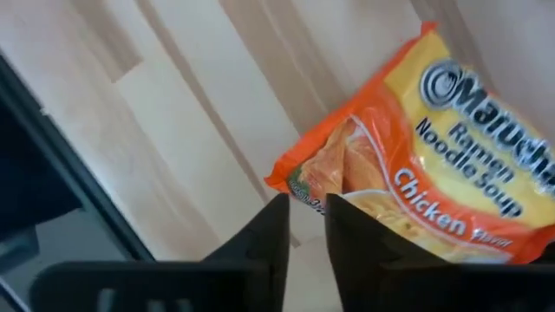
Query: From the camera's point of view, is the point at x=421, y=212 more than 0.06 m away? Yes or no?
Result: Yes.
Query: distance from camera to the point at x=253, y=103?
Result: 0.168 m.
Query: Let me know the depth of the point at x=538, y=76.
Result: 0.144 m.
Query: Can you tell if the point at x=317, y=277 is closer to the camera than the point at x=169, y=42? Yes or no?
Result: No.
